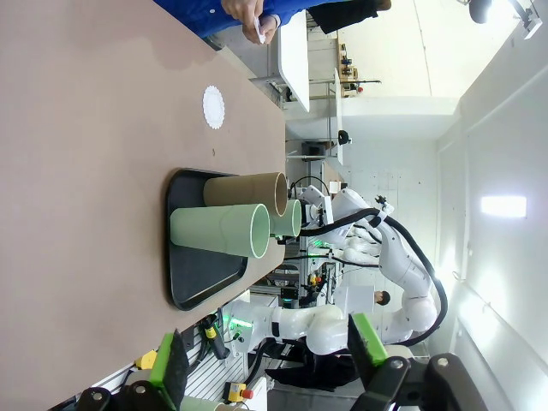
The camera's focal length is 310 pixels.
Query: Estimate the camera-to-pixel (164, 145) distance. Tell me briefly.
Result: Roughly 0.48 m from the viewpoint.
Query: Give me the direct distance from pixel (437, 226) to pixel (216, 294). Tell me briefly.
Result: Around 4.71 m, point to point.
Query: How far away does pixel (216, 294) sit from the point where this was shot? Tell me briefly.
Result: It's about 0.69 m away.
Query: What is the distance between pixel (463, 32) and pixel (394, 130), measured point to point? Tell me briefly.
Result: Around 1.85 m, point to point.
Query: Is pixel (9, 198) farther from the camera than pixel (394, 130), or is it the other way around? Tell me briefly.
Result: Pixel (394, 130), by depth.
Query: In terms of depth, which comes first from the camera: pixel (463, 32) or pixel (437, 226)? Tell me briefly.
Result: That's pixel (463, 32).
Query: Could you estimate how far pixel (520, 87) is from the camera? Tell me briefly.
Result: Somewhere near 2.09 m.
